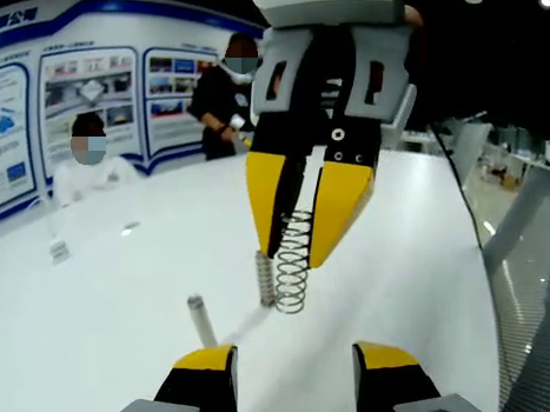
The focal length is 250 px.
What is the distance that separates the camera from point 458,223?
1.241 ft

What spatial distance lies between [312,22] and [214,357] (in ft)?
0.548

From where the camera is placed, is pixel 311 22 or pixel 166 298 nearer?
pixel 311 22

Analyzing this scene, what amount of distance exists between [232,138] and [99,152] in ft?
3.949

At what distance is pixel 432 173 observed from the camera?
2.659 feet

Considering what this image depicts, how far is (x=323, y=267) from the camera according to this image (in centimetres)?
28.2

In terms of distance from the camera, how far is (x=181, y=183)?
81.2 centimetres

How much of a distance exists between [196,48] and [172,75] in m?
0.439

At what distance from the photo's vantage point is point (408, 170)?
87.1 cm

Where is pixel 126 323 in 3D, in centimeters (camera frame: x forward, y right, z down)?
(19.8, -15.2, 11.2)

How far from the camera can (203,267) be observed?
297 mm

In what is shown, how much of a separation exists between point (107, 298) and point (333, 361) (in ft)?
0.840

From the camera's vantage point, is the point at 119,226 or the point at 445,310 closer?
the point at 445,310

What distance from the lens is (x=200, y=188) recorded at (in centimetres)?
70.3

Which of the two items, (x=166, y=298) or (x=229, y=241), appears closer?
(x=166, y=298)

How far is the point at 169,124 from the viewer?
2164 millimetres

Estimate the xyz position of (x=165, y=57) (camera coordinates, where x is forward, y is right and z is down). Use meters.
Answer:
(1.935, -1.066, -1.456)

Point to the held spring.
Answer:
(291, 264)
